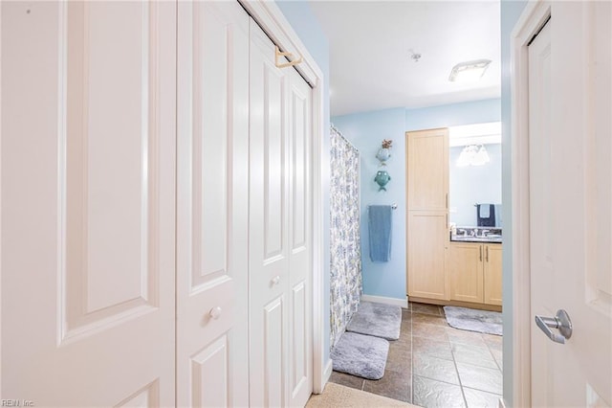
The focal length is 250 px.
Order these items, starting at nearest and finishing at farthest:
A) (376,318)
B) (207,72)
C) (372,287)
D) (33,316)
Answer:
1. (33,316)
2. (207,72)
3. (376,318)
4. (372,287)

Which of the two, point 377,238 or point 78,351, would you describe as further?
point 377,238

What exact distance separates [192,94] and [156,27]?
17cm

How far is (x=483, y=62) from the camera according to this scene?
2.38 meters

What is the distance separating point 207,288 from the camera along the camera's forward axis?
2.66 feet

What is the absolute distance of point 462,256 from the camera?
3.26 m

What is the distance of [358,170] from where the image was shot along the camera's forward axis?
356 centimetres

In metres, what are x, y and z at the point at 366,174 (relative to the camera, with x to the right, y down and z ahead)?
(0.86, -0.41, 3.60)

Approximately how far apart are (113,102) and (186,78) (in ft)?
0.81

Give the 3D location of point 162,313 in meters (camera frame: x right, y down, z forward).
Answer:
(-0.37, 0.28, 0.65)

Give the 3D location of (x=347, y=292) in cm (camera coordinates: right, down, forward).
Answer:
(47, 99, 284)

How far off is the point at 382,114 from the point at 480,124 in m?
1.22

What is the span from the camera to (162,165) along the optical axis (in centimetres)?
65

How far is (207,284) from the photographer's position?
32.2 inches

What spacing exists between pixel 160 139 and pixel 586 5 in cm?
105

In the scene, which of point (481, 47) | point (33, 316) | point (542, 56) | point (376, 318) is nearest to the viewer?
point (33, 316)

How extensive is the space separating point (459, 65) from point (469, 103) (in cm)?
105

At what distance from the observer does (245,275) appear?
102 centimetres

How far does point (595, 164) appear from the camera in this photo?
0.55m

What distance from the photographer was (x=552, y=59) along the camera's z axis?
28.6 inches

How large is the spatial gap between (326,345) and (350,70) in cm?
251

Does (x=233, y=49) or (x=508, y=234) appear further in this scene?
(x=508, y=234)
